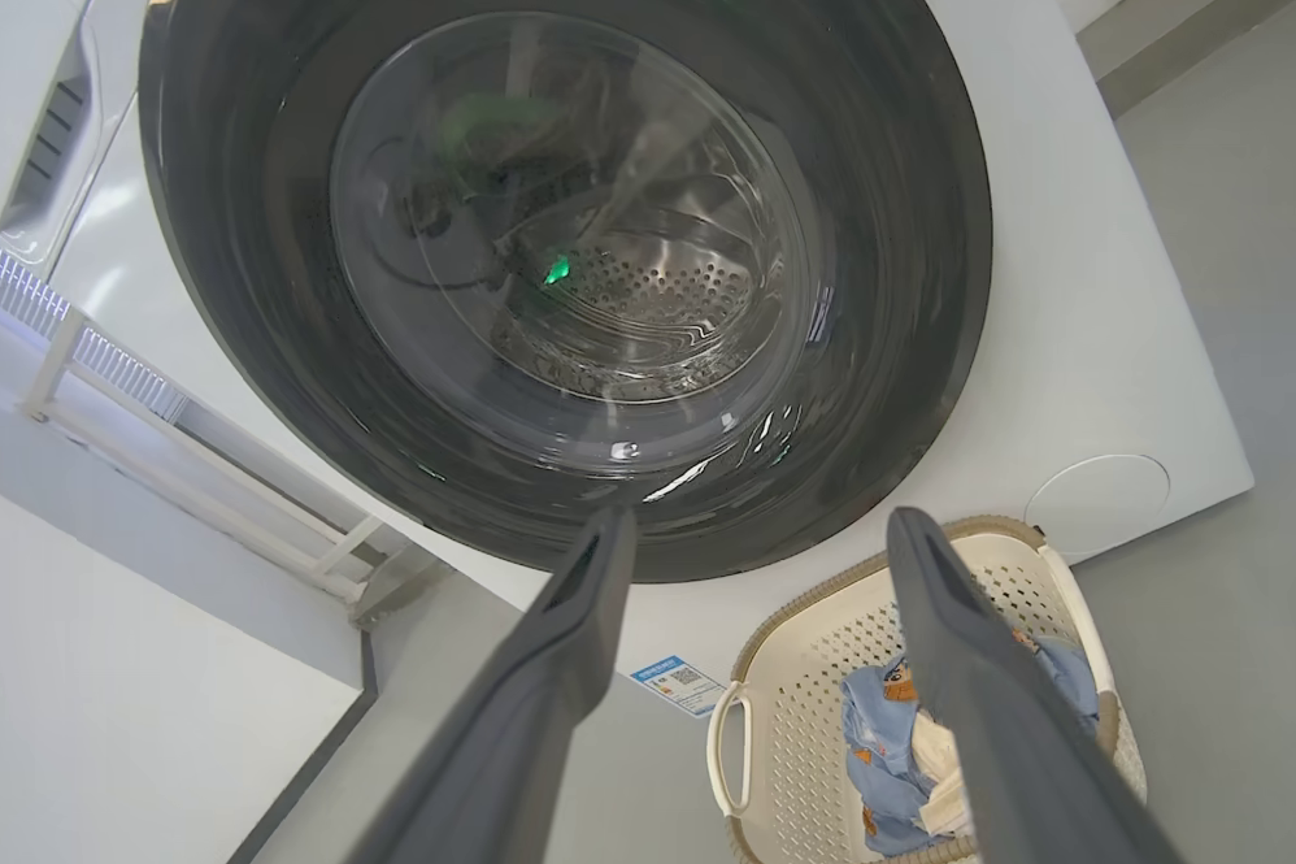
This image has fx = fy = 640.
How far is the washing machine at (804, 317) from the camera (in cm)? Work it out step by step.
Physical size: about 69.2 cm
Opposite edges: (91, 317), (1190, 317)
Size in pixels = 1190 - 91 = 1099 px
Distance = focal length * physical size / size in pixels = 640 * 69.2 / 1099 = 40.3 cm
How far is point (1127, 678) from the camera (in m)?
0.454
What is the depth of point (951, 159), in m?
0.287
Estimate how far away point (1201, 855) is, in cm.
36.4
